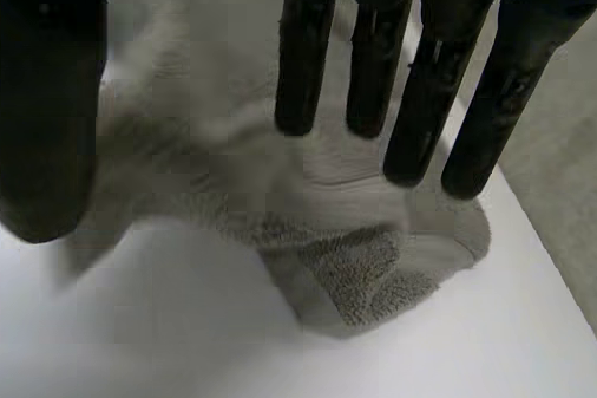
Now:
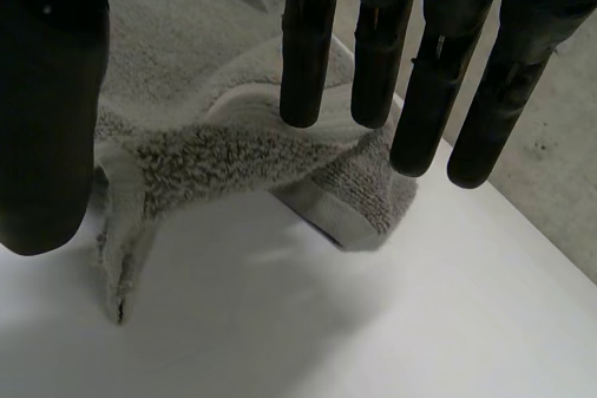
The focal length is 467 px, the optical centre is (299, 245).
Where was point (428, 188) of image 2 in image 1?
[481, 283]
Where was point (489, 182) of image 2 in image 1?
[571, 295]
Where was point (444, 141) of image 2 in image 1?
[536, 236]
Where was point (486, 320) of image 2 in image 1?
out of view
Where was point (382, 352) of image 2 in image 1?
out of view
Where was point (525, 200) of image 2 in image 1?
out of view
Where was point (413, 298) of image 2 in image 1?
[389, 396]
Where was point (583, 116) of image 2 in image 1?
out of view
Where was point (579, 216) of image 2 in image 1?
out of view
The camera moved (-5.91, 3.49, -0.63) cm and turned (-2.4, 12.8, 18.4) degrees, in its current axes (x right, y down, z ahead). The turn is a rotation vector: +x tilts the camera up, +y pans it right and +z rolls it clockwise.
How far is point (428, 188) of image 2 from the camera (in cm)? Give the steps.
Match in image 1: (481, 283)
Lens distortion: small
Corrected for the turn = (481, 283) rotated by (2.4, -12.8, -18.4) degrees = (370, 222)
Parallax in x = 370 − 428 = -58 px
Pixels from centre = 370 − 299 = 71 px
Depth = (focal length × move right − pixels from centre × move ahead) / parallax = (467 × (-5.91) − 71 × (-0.63)) / (-58) = (-2759.97 − (-44.73)) / (-58) = -2715.24 / (-58) = 46.8 cm
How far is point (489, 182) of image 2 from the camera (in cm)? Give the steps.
Match in image 1: (571, 295)
Lens distortion: small
Corrected for the turn = (571, 295) rotated by (2.4, -12.8, -18.4) degrees = (446, 207)
Parallax in x = 446 − 489 = -43 px
Pixels from centre = 446 − 299 = 147 px
Depth = (focal length × move right − pixels from centre × move ahead) / parallax = (467 × (-5.91) − 147 × (-0.63)) / (-43) = (-2759.97 − (-92.61)) / (-43) = -2667.36 / (-43) = 62.0 cm
